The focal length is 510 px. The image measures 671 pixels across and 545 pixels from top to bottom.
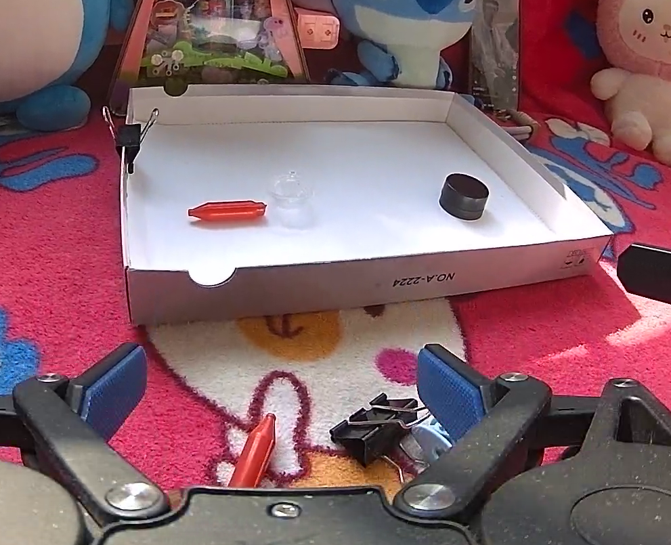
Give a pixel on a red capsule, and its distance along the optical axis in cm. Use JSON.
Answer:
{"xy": [227, 210], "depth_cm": 29.0}

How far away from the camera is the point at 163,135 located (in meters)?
0.36

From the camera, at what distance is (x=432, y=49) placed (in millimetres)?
438

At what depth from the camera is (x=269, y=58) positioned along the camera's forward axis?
1.328ft

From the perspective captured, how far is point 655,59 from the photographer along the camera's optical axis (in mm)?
501

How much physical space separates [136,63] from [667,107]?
0.61 metres

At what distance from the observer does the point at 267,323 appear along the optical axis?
242mm

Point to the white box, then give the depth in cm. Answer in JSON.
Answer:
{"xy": [355, 286], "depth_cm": 24.9}

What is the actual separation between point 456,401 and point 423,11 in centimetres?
38.2

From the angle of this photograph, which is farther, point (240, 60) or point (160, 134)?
point (240, 60)

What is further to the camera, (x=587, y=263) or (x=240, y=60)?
(x=240, y=60)

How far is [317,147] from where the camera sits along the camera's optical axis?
389 mm

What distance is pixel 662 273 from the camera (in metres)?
0.16

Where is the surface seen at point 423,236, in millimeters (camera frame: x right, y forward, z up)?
(57, 323, 23)

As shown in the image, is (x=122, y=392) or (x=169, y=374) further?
(x=169, y=374)

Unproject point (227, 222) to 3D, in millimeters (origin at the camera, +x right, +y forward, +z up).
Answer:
(-64, 295, 30)

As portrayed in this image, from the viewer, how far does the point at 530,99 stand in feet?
1.87

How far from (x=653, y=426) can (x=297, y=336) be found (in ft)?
0.59

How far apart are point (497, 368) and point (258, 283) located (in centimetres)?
12.9
